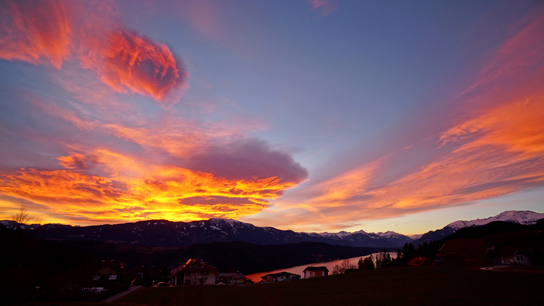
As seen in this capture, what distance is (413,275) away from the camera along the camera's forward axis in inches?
1459

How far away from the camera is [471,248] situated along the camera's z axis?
69.7 m

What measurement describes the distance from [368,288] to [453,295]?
11.0m

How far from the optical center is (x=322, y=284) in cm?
4116

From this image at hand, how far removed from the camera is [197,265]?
6247 centimetres

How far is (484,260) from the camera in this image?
48562 mm

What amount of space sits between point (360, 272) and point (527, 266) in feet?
85.6

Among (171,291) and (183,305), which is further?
(171,291)

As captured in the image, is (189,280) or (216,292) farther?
(216,292)

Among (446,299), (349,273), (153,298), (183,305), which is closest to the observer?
(183,305)

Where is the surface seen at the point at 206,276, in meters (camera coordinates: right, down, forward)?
(-3.60, 6.81, 13.87)

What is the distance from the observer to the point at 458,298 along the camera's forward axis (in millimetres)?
22125

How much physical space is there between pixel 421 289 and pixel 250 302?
19273 mm

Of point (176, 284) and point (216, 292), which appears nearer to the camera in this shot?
point (216, 292)

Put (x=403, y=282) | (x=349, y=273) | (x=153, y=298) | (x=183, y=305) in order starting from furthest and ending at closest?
(x=349, y=273), (x=153, y=298), (x=403, y=282), (x=183, y=305)

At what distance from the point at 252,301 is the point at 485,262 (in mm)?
46358

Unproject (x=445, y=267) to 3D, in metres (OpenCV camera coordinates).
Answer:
(28.77, 19.05, 41.88)

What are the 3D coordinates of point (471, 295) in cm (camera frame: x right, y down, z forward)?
(1788, 1275, 2262)

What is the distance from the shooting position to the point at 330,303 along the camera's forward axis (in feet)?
84.9

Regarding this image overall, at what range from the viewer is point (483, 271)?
34188 millimetres

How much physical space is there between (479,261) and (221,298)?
47331 millimetres

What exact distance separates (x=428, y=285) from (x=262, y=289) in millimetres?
23000

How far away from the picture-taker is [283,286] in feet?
140
